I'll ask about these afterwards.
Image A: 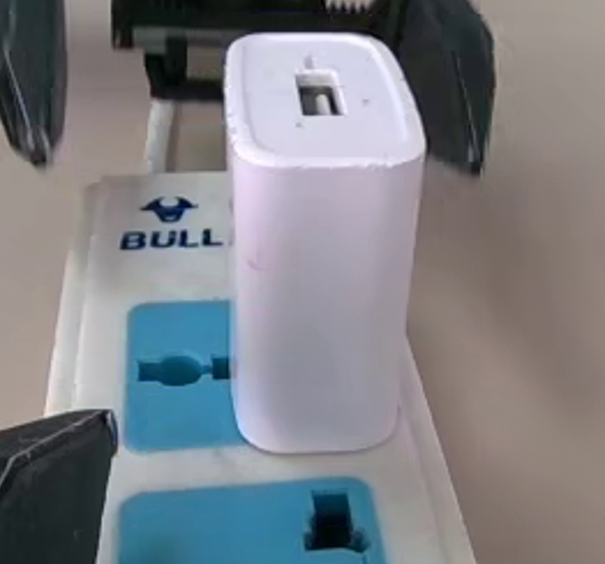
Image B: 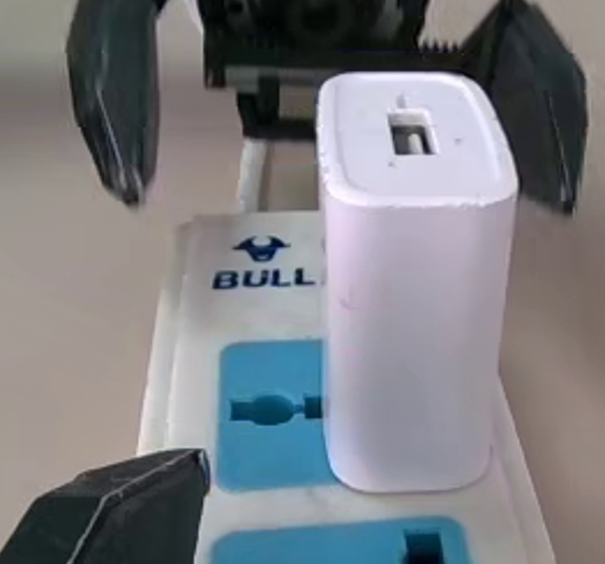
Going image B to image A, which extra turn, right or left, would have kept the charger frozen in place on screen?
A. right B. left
B
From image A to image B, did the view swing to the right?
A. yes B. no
B
